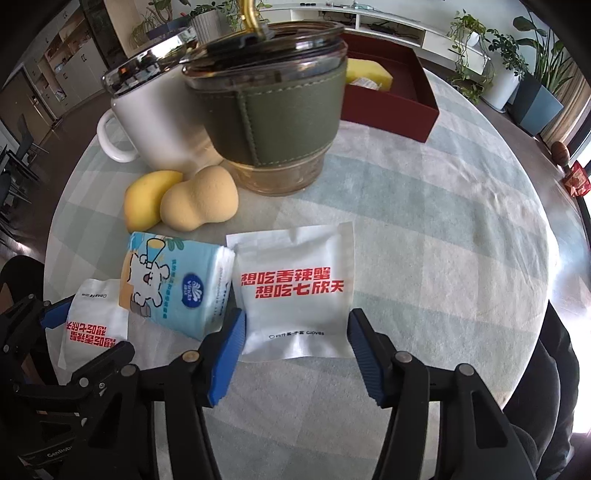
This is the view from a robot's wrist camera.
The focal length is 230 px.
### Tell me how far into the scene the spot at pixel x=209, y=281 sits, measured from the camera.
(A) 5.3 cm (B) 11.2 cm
(B) 11.2 cm

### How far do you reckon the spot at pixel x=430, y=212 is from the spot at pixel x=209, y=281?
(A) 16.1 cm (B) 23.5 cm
(A) 16.1 cm

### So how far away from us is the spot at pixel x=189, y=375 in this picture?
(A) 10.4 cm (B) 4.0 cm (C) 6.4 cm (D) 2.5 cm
(C) 6.4 cm

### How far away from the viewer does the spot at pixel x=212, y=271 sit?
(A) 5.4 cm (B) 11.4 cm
(B) 11.4 cm

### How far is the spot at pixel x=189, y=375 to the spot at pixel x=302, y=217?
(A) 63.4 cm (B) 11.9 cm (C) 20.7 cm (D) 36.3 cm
(B) 11.9 cm

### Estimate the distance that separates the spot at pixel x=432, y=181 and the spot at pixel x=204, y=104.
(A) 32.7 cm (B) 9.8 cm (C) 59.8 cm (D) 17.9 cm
(D) 17.9 cm

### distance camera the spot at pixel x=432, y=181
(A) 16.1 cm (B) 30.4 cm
(A) 16.1 cm

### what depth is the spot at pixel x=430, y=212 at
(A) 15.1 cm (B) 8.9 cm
(A) 15.1 cm

